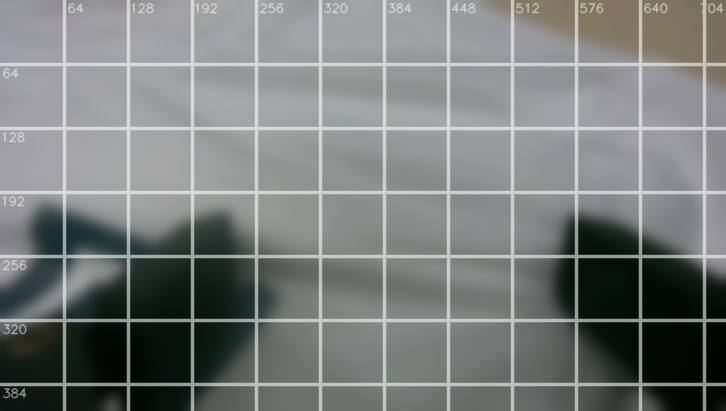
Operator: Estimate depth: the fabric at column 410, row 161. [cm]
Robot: I'd estimate 13.1 cm.
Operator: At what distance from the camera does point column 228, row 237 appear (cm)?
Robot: 8.9 cm from the camera.
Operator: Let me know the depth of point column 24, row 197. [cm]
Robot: I'd say 11.5 cm.
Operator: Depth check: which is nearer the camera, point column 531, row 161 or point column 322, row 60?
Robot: Point column 531, row 161 is closer.
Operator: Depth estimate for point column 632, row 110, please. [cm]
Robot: 13.4 cm or so.
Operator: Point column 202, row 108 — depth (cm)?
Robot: Somewhere near 14.5 cm.
